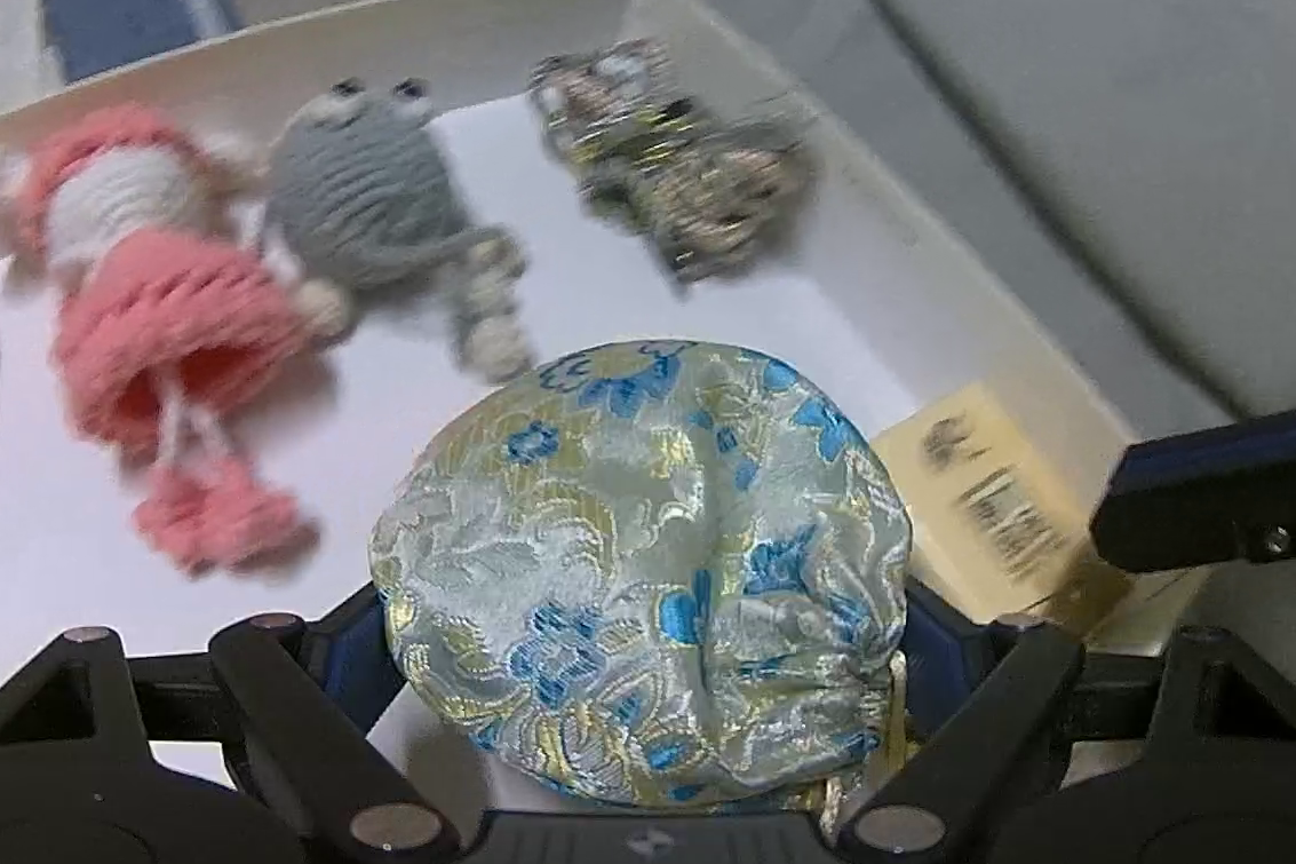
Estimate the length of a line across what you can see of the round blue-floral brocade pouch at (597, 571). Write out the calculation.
Real size: about 8.2 cm
Edges: (371, 561), (906, 586)
Size in pixels = sqrt((906 - 371)^2 + (586 - 561)^2) = 536 px
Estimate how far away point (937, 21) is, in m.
0.235
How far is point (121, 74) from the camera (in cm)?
20.3
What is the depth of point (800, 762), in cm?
10.4
